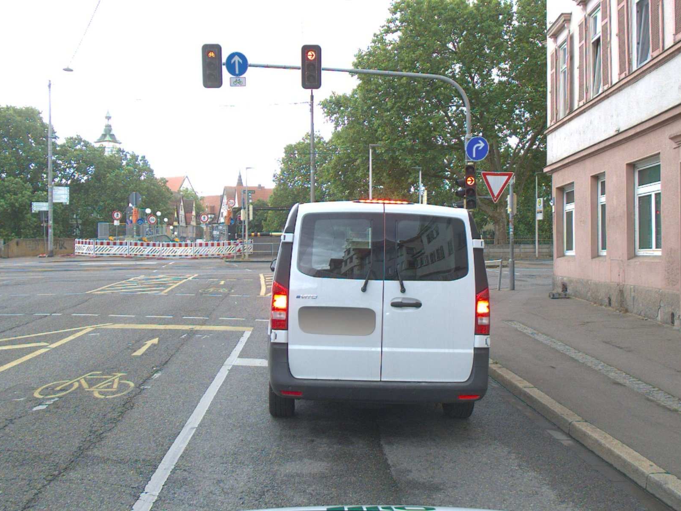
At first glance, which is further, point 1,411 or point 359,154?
point 359,154

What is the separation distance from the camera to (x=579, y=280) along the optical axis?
17.1m

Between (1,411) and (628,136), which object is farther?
(628,136)

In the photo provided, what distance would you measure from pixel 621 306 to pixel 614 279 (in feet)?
2.40

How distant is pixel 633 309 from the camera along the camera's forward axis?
13779mm

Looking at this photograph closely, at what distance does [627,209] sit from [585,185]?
8.74ft

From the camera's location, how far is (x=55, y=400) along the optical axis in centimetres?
666

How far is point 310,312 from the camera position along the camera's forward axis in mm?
5406

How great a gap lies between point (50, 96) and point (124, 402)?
4409cm

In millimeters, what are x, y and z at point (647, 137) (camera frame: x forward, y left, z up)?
(13065, -5849, 2148)

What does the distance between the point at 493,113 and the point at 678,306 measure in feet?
104

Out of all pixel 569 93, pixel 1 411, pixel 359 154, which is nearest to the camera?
pixel 1 411

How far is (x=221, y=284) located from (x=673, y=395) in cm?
1605

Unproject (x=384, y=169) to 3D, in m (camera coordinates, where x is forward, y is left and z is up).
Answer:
(44.44, -2.89, 5.29)

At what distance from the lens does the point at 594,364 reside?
8.77 m

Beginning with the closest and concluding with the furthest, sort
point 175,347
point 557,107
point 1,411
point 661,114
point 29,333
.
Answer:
point 1,411, point 175,347, point 29,333, point 661,114, point 557,107

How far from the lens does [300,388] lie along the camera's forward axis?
540 cm

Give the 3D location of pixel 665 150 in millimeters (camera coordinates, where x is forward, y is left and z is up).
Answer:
(12275, -5826, 1791)

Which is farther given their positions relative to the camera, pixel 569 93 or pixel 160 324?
pixel 569 93

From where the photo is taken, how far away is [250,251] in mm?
40266

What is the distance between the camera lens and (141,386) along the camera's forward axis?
24.4 feet

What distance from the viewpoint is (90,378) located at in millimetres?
7695

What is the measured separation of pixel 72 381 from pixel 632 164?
11.4m
